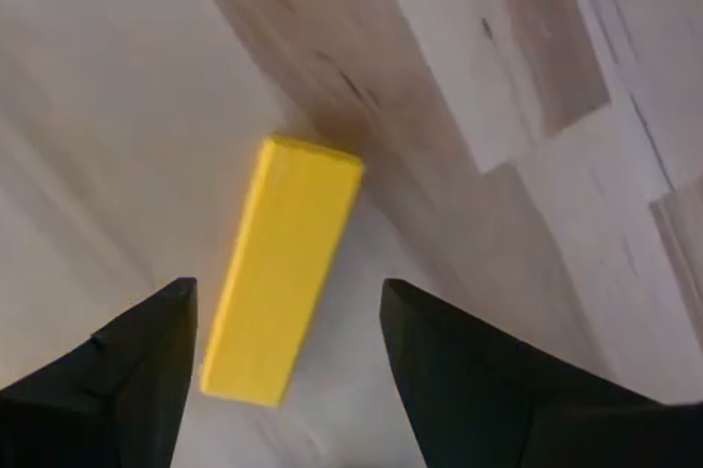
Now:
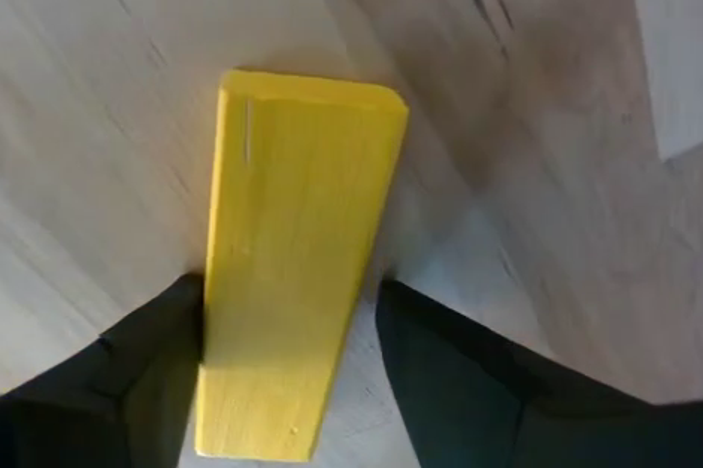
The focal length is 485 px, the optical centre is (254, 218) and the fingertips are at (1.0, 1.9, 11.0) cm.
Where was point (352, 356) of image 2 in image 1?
[318, 328]
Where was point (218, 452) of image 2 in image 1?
[216, 392]
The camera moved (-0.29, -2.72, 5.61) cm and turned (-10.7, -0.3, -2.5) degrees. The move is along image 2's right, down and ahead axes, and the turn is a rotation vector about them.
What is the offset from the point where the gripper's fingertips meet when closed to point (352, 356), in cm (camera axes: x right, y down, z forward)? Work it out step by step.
Match in image 1: (318, 328)
Lens distortion: small
With the camera's turn undone = (318, 328) rotated by (10.7, 0.3, 2.5) degrees = (316, 238)
Shift in y = 238 - 356 = -118 px
Pixels from centre = 238 - 218 = 20 px
Depth = (focal length * move down - pixels from centre * move ahead) / shift = (485 * (-2.72) - 20 * 5.61) / (-118) = (-1319.2 - 112.2) / (-118) = -1431.4 / (-118) = 12.1 cm
Right of the camera = (x - centre x) * depth / focal length = (352 - 254) * 12.1 / 485 = 2.4 cm
Down from the camera = (y - centre y) * depth / focal length = (356 - 218) * 12.1 / 485 = 3.4 cm
From the fingertips = (right, down, depth) - fingertips = (2.4, 3.4, 12.1) - (1.0, 1.9, 11.0) = (1.4, 1.5, 1.1) cm
Between the fingers? no
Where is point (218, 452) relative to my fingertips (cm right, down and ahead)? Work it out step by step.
Match in image 1: (216, 392)
Lens distortion: small
With the camera's turn undone = (216, 392) rotated by (10.7, 0.3, 2.5) degrees = (215, 293)
Shift in y = 293 - 452 = -159 px
Pixels from centre = 293 - 218 = 75 px
Depth = (focal length * move down - pixels from centre * move ahead) / shift = (485 * (-2.72) - 75 * 5.61) / (-159) = (-1319.2 - 420.75) / (-159) = -1739.95 / (-159) = 10.9 cm
Right of the camera = (x - centre x) * depth / focal length = (218 - 254) * 10.9 / 485 = -0.8 cm
Down from the camera = (y - centre y) * depth / focal length = (452 - 218) * 10.9 / 485 = 5.3 cm
From the fingertips = (right, down, depth) - fingertips = (-0.8, 5.3, 10.9) - (1.0, 1.9, 11.0) = (-1.8, 3.4, -0.1) cm
Between the fingers? no
